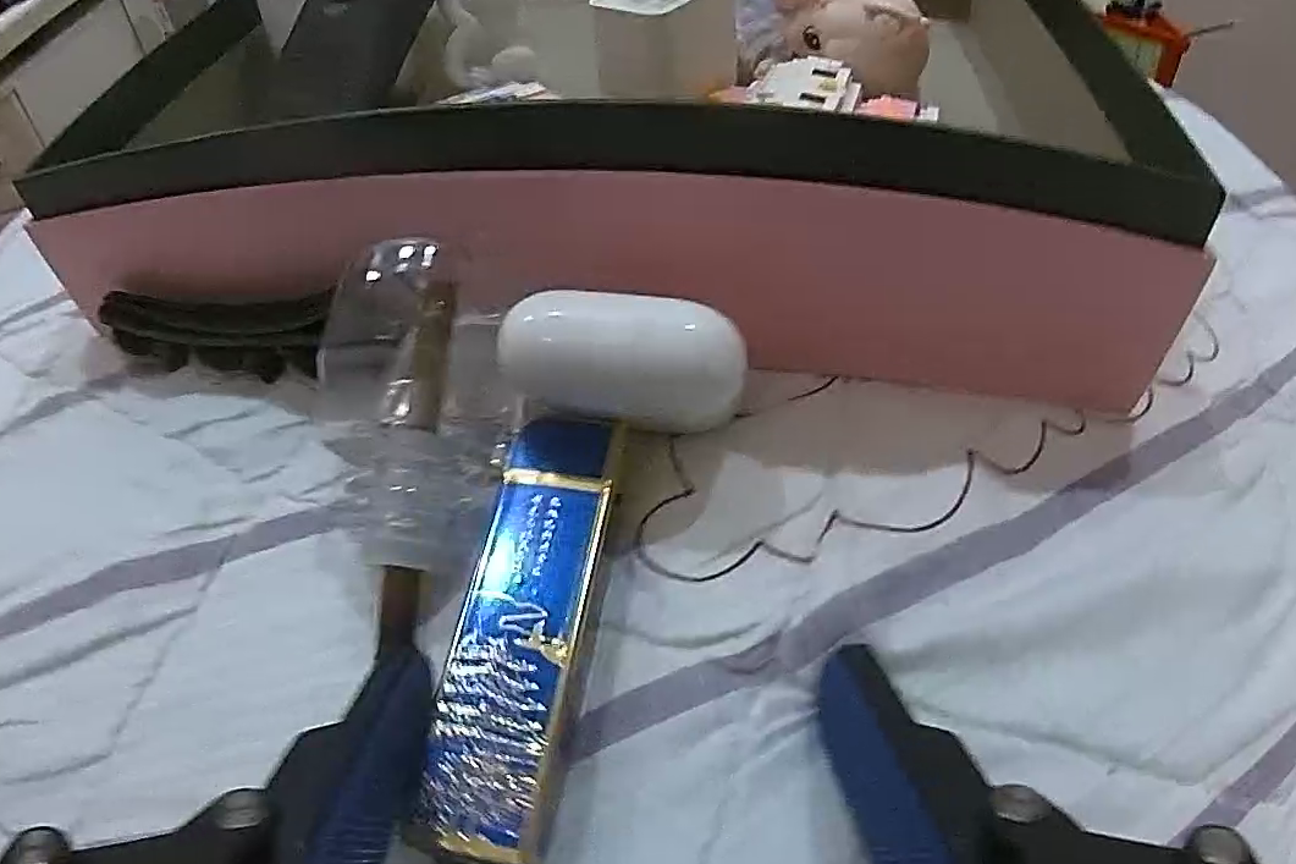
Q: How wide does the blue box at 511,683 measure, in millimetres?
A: 20 millimetres
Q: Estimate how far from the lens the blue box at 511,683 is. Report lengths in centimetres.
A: 10.8 centimetres
